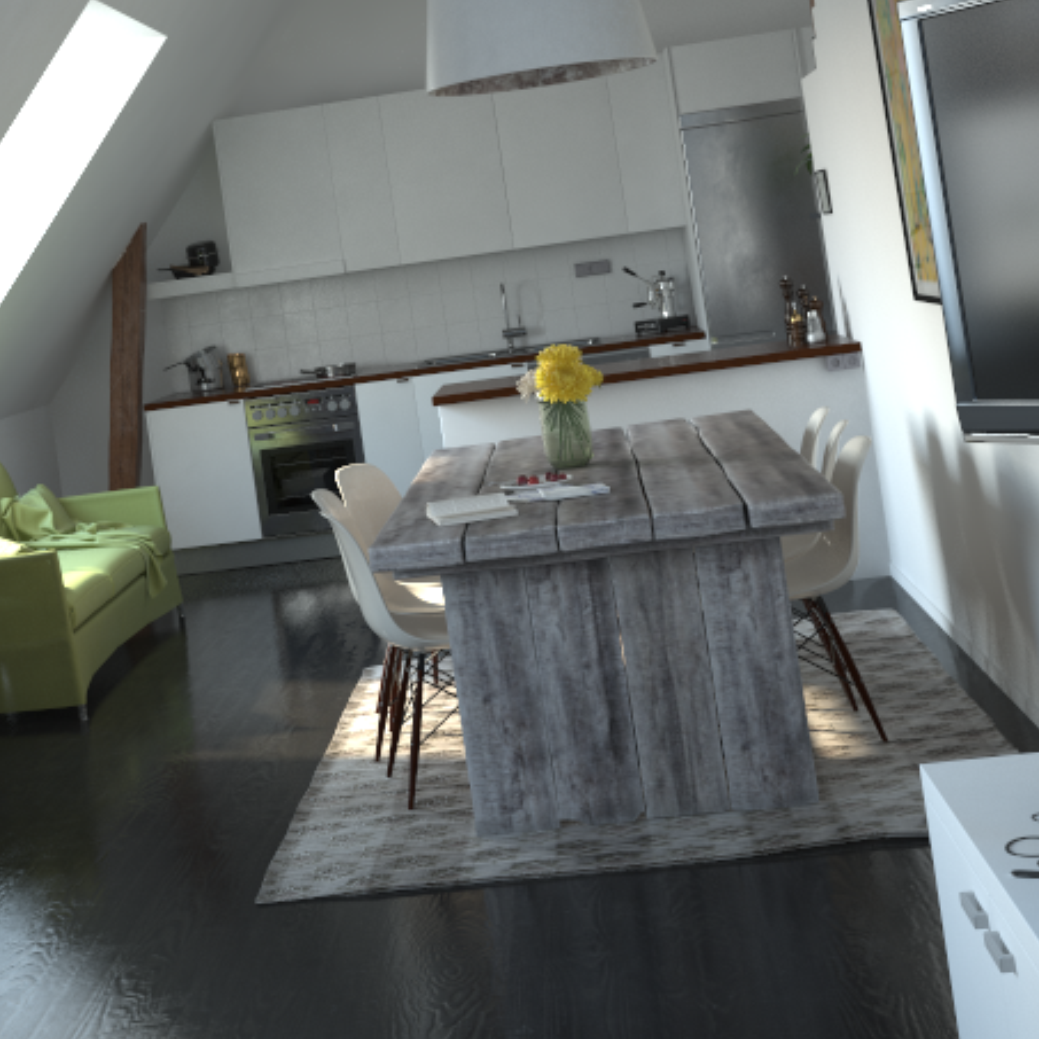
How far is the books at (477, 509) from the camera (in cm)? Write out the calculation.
Edge pixels: (425, 514), (514, 504)
Actual size ≈ 23.2 cm
Size in pixels = √((514 - 425)² + (514 - 504)²) = 90 px
Focal length ≈ 2030 px
Distance from the camera = focal length · actual size / size in pixels = 2030 · 23.2 / 90 = 523.3 cm
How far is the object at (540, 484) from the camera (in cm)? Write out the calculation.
Edge pixels: (500, 489), (571, 478)
Actual size ≈ 20.0 cm
Size in pixels = √((571 - 500)² + (489 - 478)²) = 72 px
Distance from the camera = focal length · actual size / size in pixels = 2030 · 20.0 / 72 = 563.9 cm
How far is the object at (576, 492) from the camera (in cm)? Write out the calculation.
Edge pixels: (533, 495), (609, 486)
Actual size ≈ 20.3 cm
Size in pixels = √((609 - 533)² + (495 - 486)²) = 77 px
Distance from the camera = focal length · actual size / size in pixels = 2030 · 20.3 / 77 = 535.2 cm
